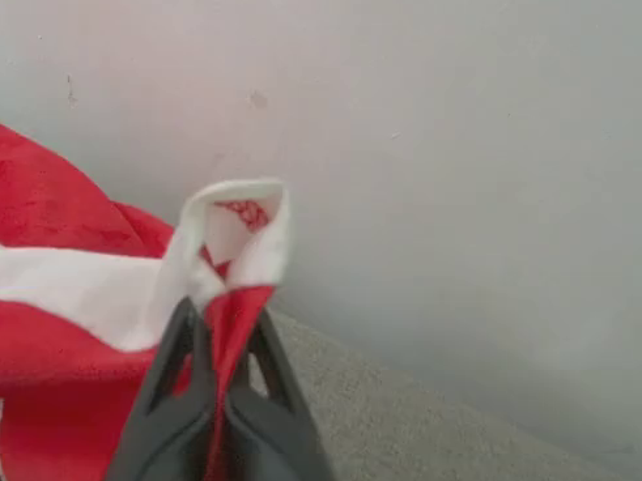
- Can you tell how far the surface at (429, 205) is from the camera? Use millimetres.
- Seen from the camera, the surface at (429, 205) lies at a depth of 338 mm.
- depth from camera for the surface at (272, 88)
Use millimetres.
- The camera depth at the surface at (272, 88) is 340 mm.
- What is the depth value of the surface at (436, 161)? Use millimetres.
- The camera is separated from the surface at (436, 161) by 326 mm.
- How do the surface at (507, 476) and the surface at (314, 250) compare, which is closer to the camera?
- From the camera's viewpoint, the closer of the surface at (507, 476) and the surface at (314, 250) is the surface at (507, 476).
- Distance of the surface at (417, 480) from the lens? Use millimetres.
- The depth of the surface at (417, 480) is 244 mm.
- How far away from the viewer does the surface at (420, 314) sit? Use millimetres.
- From the lens, the surface at (420, 314) is about 371 mm away.
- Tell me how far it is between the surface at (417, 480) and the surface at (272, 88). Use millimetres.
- The 3D distance between the surface at (417, 480) and the surface at (272, 88) comes to 203 mm.
